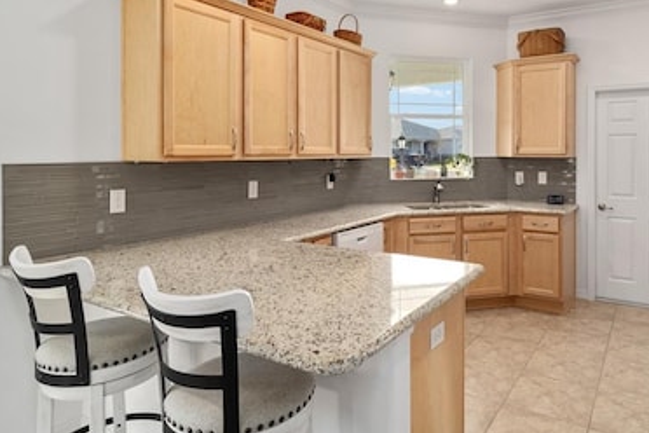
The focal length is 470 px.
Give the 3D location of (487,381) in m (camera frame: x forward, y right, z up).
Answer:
(3.02, 1.05, -1.03)

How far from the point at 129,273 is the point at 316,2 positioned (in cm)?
290

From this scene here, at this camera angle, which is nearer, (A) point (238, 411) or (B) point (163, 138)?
(A) point (238, 411)

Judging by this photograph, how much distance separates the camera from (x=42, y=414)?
5.94 feet

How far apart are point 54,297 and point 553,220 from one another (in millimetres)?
3770

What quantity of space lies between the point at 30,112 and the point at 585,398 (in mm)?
3323

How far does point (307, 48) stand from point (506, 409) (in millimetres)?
2693

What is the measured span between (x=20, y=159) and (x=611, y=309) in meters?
4.59

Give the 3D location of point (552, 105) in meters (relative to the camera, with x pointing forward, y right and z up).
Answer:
(4.24, 2.20, 1.07)

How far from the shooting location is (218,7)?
276cm

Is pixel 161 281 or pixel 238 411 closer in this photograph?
pixel 238 411

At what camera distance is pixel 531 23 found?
450 cm

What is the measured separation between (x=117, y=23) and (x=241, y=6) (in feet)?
2.27

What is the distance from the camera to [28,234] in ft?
8.11

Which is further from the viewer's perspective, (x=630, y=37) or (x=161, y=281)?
(x=630, y=37)

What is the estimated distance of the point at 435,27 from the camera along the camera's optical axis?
15.1 ft

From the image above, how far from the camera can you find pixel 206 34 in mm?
2720

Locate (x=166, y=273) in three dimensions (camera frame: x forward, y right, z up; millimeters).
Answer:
(2158, -651, -224)

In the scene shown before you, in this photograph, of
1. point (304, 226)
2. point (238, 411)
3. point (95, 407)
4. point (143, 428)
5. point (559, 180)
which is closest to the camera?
point (238, 411)

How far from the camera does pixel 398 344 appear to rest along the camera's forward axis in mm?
1497

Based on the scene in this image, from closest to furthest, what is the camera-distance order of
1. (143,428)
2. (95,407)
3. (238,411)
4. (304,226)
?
(238,411) < (95,407) < (143,428) < (304,226)

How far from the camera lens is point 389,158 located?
4.78m

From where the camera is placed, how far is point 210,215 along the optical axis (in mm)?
3339
